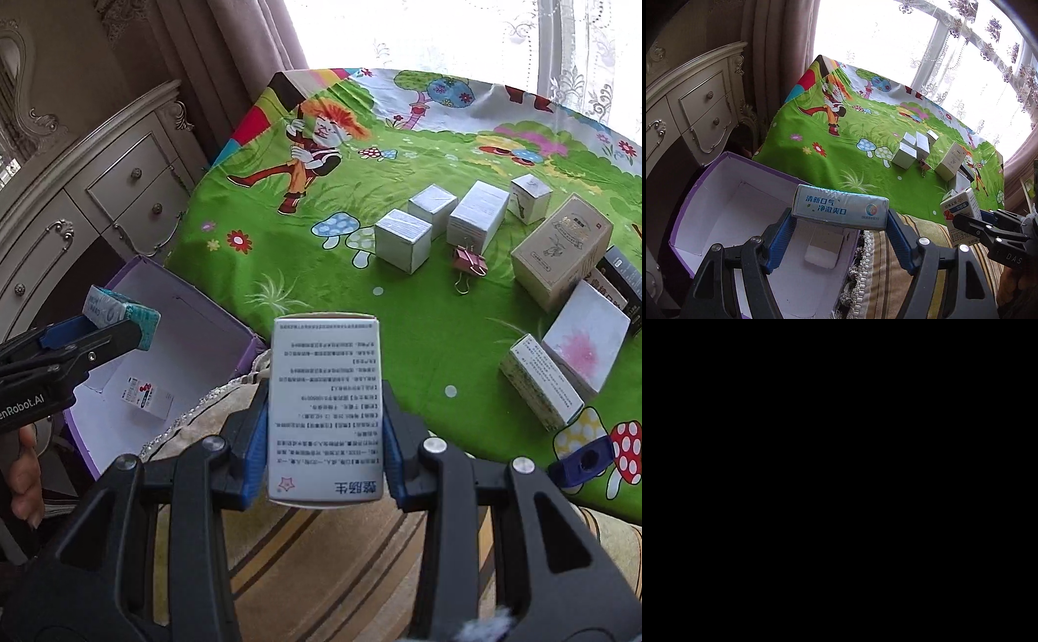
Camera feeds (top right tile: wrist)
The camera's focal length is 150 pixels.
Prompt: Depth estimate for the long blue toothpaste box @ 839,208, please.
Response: 4.1in.

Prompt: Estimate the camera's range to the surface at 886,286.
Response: 4.7in.

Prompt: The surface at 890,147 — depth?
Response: 14.3in.

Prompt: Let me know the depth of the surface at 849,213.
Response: 4.1in.

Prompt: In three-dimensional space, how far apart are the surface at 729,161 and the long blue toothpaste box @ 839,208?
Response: 11.6in.

